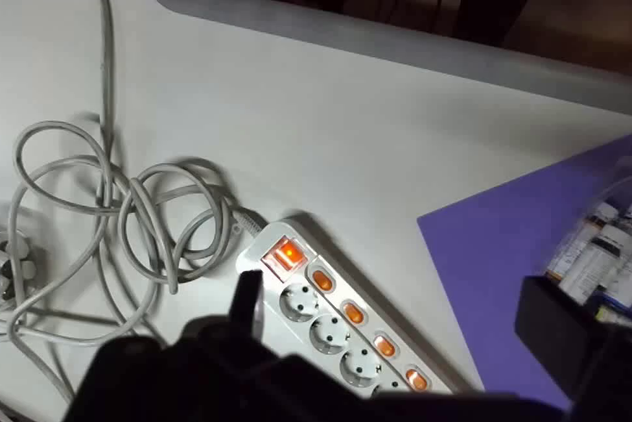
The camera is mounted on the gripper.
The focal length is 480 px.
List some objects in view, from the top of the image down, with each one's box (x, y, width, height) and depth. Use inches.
small labeled vial: [545, 202, 73, 80]; 15.9 in
white power strip: [237, 220, 214, 176]; 18.4 in
small labeled vial: [559, 224, 72, 81]; 15.2 in
small labeled vial: [0, 260, 37, 20]; 21.9 in

